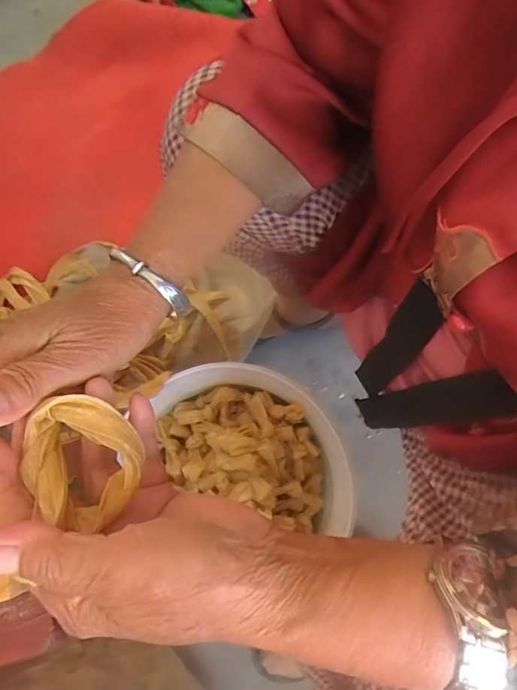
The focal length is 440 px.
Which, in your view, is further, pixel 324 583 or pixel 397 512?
pixel 397 512

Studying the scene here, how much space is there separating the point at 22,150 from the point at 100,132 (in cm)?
15.2

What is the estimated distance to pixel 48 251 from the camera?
3.029 ft

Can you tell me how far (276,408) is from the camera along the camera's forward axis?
52.8 cm

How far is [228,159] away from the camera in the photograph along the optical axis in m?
0.26

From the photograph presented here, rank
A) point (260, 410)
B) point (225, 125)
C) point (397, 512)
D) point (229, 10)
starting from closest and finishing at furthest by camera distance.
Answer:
point (225, 125)
point (260, 410)
point (397, 512)
point (229, 10)

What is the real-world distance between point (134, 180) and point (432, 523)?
2.787ft

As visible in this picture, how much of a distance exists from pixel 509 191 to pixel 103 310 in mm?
195

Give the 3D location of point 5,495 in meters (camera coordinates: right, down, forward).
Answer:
(-0.104, 0.062, 0.181)

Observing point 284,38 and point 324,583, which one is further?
point 284,38

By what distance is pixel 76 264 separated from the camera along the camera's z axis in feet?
2.23

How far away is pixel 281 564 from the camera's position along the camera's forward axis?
7.24 inches

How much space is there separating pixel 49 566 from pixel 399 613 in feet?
0.45

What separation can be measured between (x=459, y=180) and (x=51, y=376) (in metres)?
0.21

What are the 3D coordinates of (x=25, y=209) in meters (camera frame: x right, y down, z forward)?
(-0.455, -0.264, 0.856)

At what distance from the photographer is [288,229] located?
1.275 ft

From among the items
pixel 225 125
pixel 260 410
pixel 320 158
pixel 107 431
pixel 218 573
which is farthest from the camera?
pixel 260 410

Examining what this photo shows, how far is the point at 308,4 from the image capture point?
0.24 meters

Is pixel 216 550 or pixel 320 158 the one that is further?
pixel 320 158

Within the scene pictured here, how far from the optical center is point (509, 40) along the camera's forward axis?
183mm

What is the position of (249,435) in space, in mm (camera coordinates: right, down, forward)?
(-10, 102, 493)

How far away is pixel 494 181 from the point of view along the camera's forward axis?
0.635ft
